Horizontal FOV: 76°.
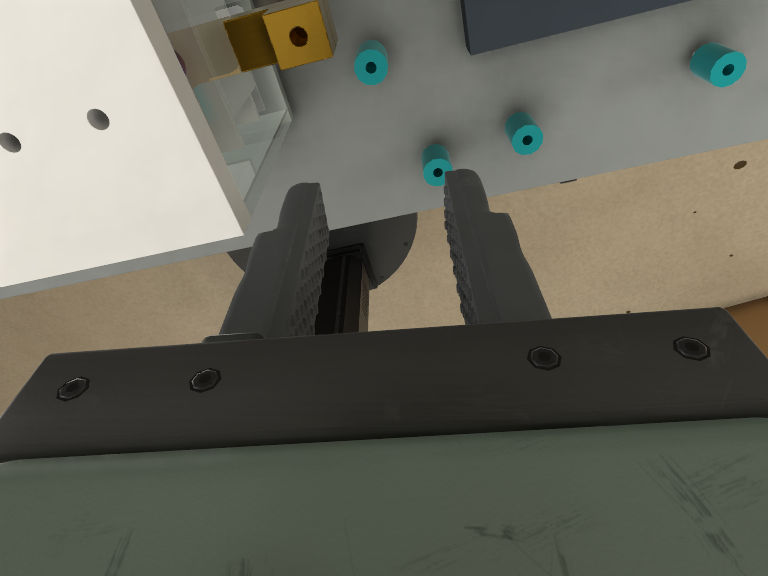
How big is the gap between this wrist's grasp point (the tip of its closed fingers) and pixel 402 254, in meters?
0.887

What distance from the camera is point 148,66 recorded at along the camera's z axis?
0.158 m

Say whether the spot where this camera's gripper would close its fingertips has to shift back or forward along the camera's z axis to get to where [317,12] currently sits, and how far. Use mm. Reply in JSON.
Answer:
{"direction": "forward", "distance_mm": 38}

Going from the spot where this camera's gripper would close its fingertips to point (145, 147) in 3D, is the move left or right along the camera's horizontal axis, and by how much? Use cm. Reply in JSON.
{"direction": "left", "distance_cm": 8.5}

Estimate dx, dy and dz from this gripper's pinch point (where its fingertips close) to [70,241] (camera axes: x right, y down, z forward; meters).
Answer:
(-0.127, 0.009, 0.037)

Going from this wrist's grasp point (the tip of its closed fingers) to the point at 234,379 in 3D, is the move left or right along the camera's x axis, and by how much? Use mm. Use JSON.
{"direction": "left", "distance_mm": 23}

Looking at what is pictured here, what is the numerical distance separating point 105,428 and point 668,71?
0.339m

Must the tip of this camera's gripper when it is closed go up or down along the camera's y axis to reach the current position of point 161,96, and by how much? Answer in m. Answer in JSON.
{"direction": "up", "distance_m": 0.036}

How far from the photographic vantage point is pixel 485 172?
13.03 inches

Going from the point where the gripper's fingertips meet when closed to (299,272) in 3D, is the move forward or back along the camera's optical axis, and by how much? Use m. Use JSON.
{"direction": "back", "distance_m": 0.043}

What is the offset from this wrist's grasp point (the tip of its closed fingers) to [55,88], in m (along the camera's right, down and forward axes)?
(-0.108, -0.038, 0.000)

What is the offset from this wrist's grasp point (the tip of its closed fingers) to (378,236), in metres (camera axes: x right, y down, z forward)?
(-0.012, -0.079, 0.857)

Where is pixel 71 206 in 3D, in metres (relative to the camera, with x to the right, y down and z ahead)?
(-0.120, -0.031, 0.189)

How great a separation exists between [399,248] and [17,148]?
2.872 ft

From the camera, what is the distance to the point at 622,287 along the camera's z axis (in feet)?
4.619

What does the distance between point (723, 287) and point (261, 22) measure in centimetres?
157.8

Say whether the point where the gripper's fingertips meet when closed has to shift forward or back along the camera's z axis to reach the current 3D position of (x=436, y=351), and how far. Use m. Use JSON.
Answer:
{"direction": "back", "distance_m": 0.087}

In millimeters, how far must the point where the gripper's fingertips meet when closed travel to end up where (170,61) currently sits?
86

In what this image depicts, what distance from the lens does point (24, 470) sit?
64mm

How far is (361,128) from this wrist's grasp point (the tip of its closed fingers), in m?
0.168
